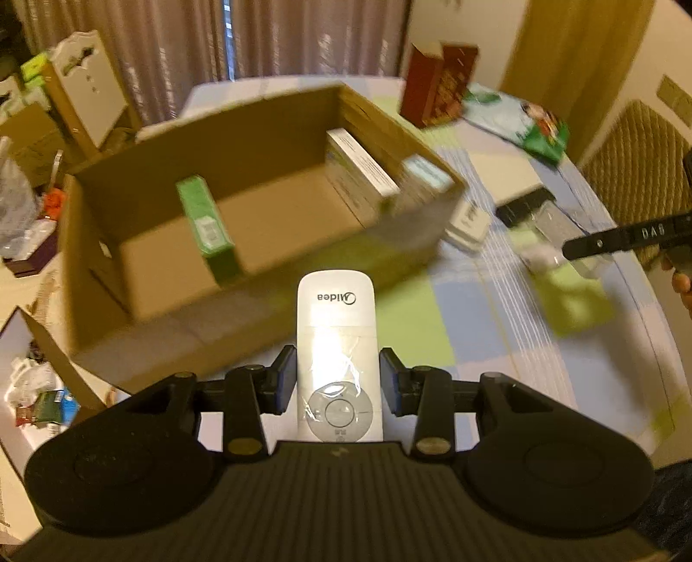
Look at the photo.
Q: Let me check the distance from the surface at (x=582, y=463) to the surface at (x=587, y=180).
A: roughly 121.0 centimeters
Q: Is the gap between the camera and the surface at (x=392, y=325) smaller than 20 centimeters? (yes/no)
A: no
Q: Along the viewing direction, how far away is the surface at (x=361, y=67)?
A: roughly 136.6 centimeters
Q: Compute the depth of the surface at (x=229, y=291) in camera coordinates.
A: roughly 19.0 centimeters
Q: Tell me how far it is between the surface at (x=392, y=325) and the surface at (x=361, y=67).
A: roughly 150.8 centimeters
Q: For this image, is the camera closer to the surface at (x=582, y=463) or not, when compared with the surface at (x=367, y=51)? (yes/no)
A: yes
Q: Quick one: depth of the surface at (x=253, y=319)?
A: roughly 23.5 centimeters
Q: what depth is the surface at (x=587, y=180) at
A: roughly 84.8 centimeters
